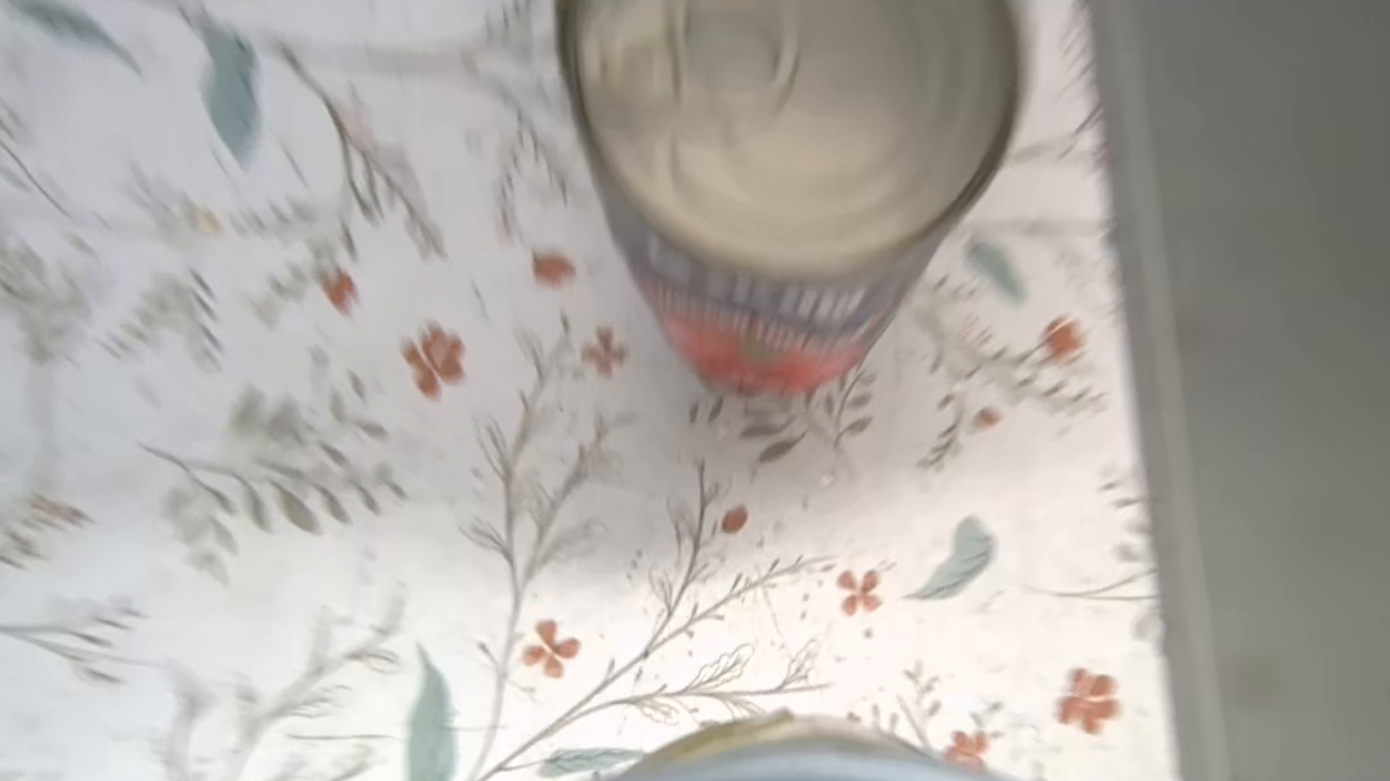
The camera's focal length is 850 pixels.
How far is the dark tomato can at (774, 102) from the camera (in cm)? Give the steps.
Real size: about 7.1 cm
Endpoints: (591, 159), (1017, 27)
Size in the image = sqrt((1017 - 591)^2 + (159 - 27)^2) = 446 px
Depth = focal length * real size / size in the image = 850 * 7.1 / 446 = 13.5 cm
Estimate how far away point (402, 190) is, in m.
0.235
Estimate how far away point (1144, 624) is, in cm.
23.3
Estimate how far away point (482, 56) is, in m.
0.240
